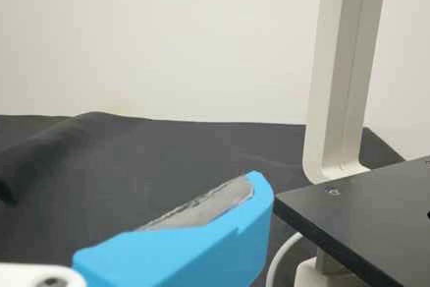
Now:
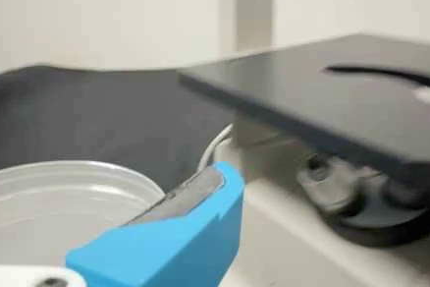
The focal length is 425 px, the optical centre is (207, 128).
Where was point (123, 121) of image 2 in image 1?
[177, 184]
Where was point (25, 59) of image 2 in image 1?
[83, 106]
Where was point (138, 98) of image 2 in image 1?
[192, 158]
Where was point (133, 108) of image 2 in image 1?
[186, 169]
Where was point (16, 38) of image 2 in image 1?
[77, 86]
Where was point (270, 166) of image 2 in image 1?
out of view
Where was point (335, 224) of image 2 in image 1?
out of view
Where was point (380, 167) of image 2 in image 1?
out of view
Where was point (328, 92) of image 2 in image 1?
out of view
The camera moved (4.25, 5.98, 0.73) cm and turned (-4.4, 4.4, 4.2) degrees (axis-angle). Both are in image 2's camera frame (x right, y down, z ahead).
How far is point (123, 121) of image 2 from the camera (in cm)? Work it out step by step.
Same point in image 1: (177, 184)
Lens distortion: small
With the camera's turn undone = (177, 184) rotated by (4.4, -4.4, -4.2) degrees = (147, 155)
Parallax in y = 155 − 121 = 34 px
Pixels from centre = 155 − 128 = 27 px
Depth = (focal length × move down − pixels from centre × move ahead) / parallax = (425 × 5.98 − 27 × 0.73) / 34 = (2541.5 − 19.71) / 34 = 2521.79 / 34 = 74.2 cm
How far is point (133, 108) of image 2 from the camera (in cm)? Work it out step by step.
Same point in image 1: (186, 169)
Lens distortion: small
With the camera's turn undone = (186, 169) rotated by (4.4, -4.4, -4.2) degrees = (155, 139)
Parallax in y = 139 − 108 = 31 px
Pixels from centre = 139 − 128 = 11 px
Depth = (focal length × move down − pixels from centre × move ahead) / parallax = (425 × 5.98 − 11 × 0.73) / 31 = (2541.5 − 8.03) / 31 = 2533.47 / 31 = 81.7 cm
